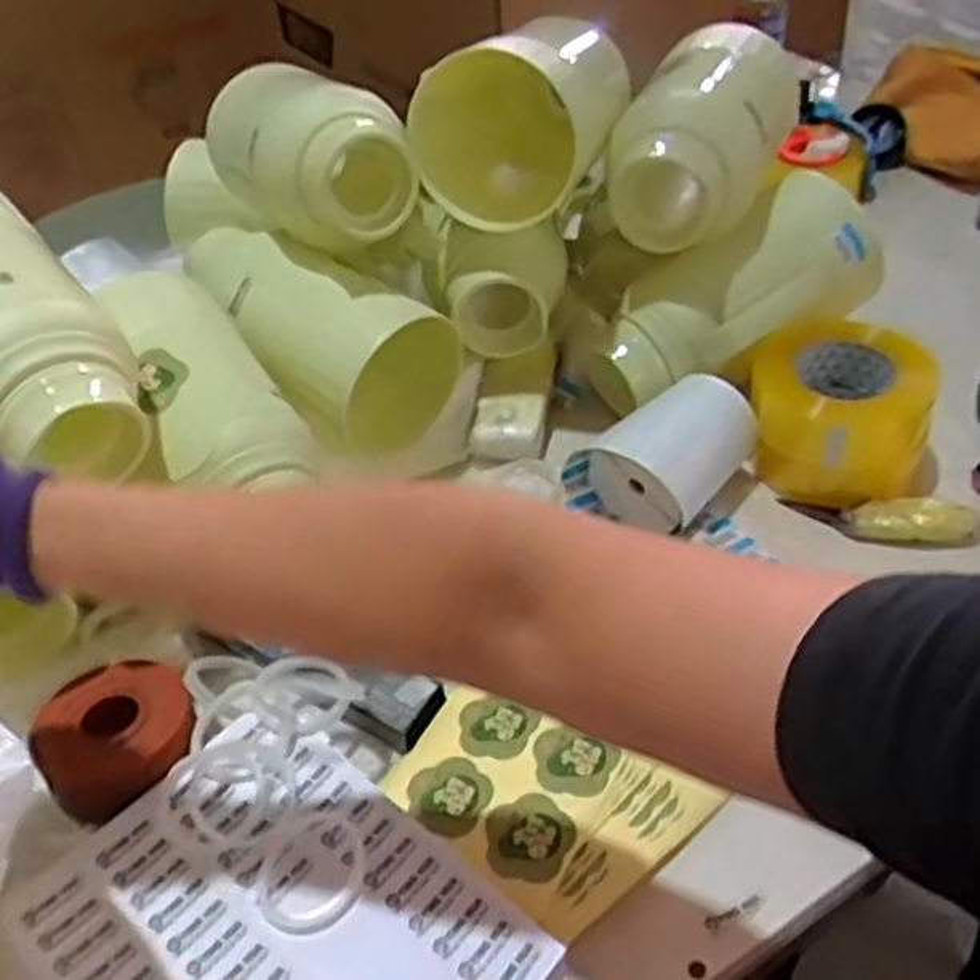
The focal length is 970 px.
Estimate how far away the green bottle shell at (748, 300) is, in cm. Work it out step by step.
Edge pixels: (596, 394), (864, 208)
Actual size ≈ 27.9 cm
Apparent size = √((864 - 596)² + (394 - 208)²) = 326 px
Distance = focal length · actual size / apparent size = 970 · 27.9 / 326 = 83.0 cm
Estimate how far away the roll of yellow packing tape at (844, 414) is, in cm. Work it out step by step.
Edge pixels: (748, 388), (939, 388)
Actual size ≈ 15.8 cm
Apparent size = 939 - 748 = 191 px
Distance = focal length · actual size / apparent size = 970 · 15.8 / 191 = 80.2 cm
